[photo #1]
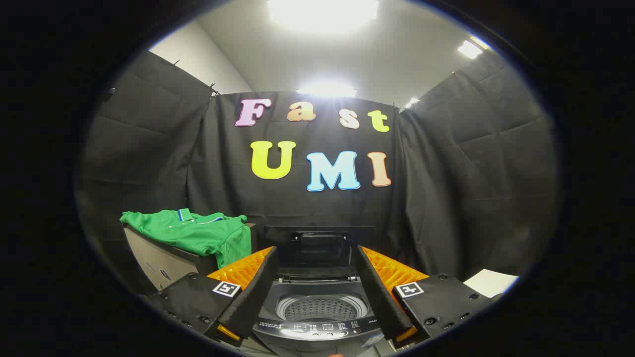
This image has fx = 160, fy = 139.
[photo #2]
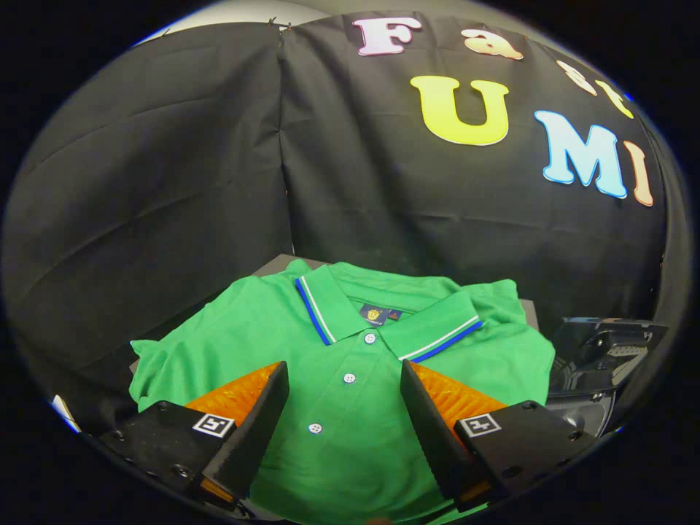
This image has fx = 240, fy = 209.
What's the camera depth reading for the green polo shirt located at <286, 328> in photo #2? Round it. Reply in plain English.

The distance between the camera and the green polo shirt located at <286, 328> in photo #2 comes out to 21 centimetres.

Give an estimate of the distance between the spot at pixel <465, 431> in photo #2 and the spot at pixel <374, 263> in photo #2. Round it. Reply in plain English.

The straight-line distance between the spot at pixel <465, 431> in photo #2 and the spot at pixel <374, 263> in photo #2 is 86 centimetres.

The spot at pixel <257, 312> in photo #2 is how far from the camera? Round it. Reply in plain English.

The spot at pixel <257, 312> in photo #2 sits 23 centimetres from the camera.

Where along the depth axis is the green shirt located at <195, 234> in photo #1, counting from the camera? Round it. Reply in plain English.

The distance between the camera and the green shirt located at <195, 234> in photo #1 comes out to 24 centimetres.

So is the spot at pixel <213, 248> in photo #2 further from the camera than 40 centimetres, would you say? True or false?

True

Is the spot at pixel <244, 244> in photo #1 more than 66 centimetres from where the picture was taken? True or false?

False

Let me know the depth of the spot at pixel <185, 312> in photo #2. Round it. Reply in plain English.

The range from the camera to the spot at pixel <185, 312> in photo #2 is 61 centimetres.

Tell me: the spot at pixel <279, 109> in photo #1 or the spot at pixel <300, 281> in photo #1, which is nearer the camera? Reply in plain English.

Between the spot at pixel <300, 281> in photo #1 and the spot at pixel <279, 109> in photo #1, the nearer to the camera turns out to be the spot at pixel <300, 281> in photo #1.

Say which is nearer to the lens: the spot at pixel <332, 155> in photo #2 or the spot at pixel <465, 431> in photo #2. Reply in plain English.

Of the two, the spot at pixel <332, 155> in photo #2 and the spot at pixel <465, 431> in photo #2, the one nearest the camera is the spot at pixel <465, 431> in photo #2.

